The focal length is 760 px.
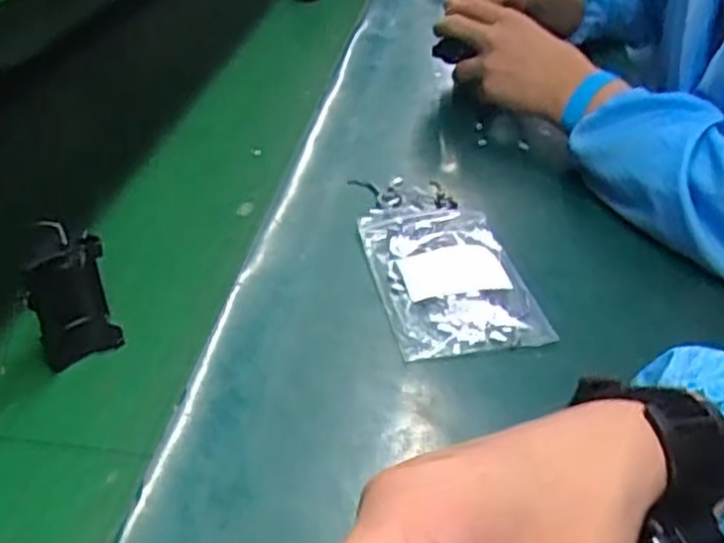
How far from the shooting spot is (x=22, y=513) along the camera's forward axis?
1.185 feet

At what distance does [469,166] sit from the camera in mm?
651

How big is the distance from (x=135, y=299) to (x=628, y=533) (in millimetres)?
333

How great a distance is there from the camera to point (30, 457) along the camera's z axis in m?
0.390

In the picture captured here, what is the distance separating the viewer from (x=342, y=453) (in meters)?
0.392

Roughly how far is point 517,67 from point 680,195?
20.8cm

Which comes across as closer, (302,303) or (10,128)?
(302,303)

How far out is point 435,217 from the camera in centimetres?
55.8

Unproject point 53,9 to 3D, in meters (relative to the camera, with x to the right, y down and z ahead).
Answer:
(-0.373, -0.316, 0.912)

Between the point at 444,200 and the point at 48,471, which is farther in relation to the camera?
the point at 444,200

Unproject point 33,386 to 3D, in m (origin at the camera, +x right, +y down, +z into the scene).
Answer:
(-0.184, 0.065, 0.424)

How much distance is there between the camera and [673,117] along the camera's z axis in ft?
1.833

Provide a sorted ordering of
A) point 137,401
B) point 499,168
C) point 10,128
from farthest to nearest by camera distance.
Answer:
point 10,128, point 499,168, point 137,401

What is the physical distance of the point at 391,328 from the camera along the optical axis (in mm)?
471

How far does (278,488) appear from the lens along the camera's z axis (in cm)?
36.9

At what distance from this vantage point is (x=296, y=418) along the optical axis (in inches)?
16.06

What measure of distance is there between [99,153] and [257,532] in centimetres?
107.0

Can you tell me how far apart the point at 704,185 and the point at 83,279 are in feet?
1.374

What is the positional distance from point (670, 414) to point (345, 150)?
40.6 cm

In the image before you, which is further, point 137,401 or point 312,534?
point 137,401

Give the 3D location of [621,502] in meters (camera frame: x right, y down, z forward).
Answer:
(0.084, 0.075, 0.244)

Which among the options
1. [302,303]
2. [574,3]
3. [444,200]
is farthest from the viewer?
[574,3]

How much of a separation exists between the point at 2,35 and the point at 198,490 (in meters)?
0.774
